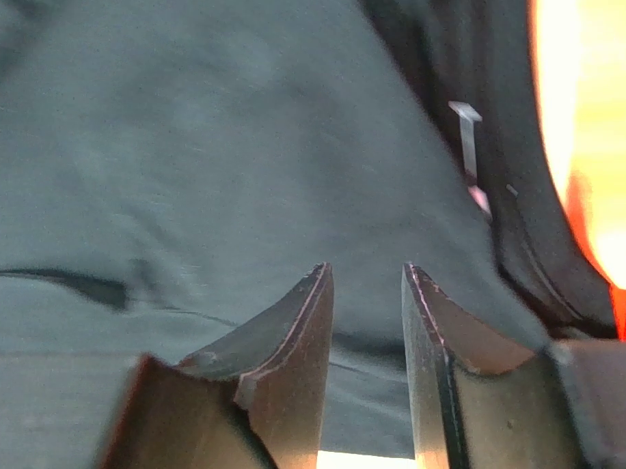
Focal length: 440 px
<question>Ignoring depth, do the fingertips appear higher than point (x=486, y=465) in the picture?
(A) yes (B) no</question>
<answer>A</answer>
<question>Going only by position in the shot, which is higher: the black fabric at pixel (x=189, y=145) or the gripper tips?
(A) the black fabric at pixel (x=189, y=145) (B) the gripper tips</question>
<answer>A</answer>
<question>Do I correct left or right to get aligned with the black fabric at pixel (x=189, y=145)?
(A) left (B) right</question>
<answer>A</answer>
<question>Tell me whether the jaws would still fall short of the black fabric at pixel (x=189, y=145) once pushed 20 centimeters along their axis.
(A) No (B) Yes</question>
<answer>A</answer>
